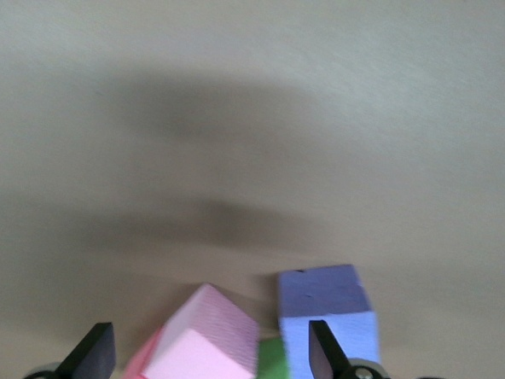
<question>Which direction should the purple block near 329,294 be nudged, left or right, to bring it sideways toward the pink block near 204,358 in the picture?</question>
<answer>left</answer>
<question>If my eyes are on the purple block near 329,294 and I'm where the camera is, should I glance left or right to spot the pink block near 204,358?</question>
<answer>left</answer>
